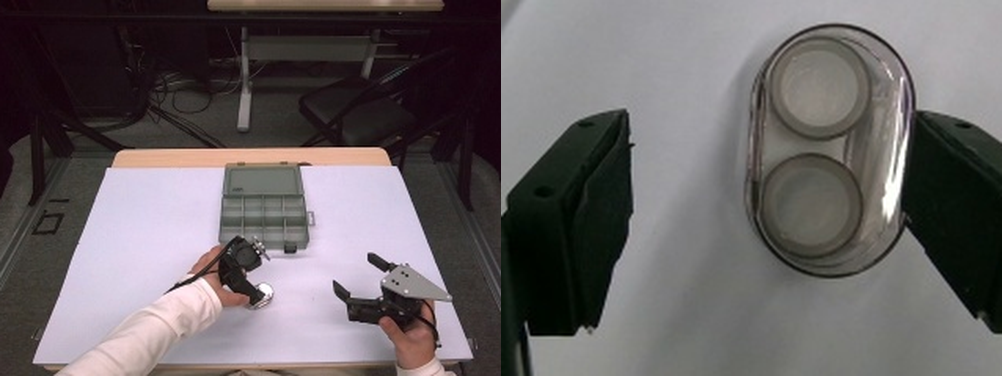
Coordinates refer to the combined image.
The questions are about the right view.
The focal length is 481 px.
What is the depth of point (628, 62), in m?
0.138
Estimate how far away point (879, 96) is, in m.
0.125
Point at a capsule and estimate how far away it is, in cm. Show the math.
Pixel: (830, 164)
Endpoints: (817, 275), (840, 24)
Apparent size = √((840 − 817)² + (275 − 24)²) = 252 px
Physical size ≈ 6.4 cm
Distance from the camera = focal length × physical size / apparent size = 481 × 6.4 / 252 = 12.2 cm
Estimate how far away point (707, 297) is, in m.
0.137
